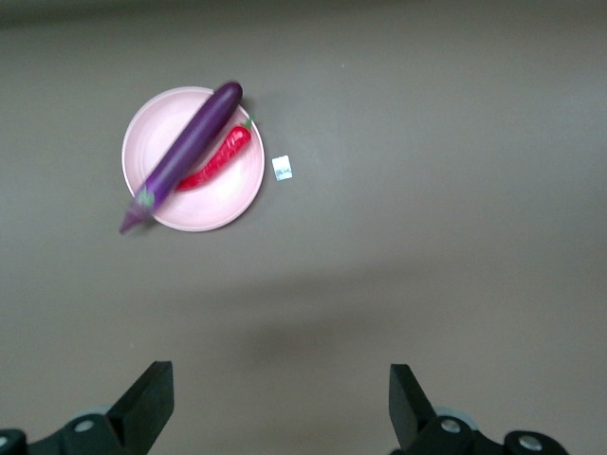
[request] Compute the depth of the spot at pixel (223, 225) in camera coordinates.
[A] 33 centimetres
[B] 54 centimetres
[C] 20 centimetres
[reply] B
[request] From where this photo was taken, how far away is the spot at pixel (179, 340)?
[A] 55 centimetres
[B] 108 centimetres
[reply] A
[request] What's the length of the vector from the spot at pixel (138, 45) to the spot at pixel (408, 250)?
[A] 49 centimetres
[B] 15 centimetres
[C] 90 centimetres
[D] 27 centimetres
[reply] A
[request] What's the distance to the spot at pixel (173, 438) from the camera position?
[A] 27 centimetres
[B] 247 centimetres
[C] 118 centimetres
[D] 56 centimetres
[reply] D
